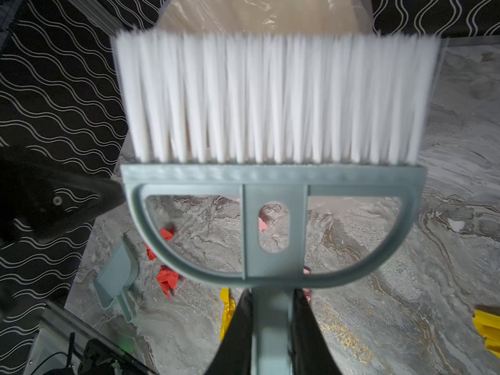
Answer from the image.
Prompt: Edge to edge, how wide is the brush handle seen at [262, 184], in cm? Roughly is fine. Write numbers in words.
Response: five centimetres

Prompt: What's your best estimate of how long the brush handle seen at [262, 184] is, in cm? Roughly is fine. Write numbers in words.
Response: eleven centimetres

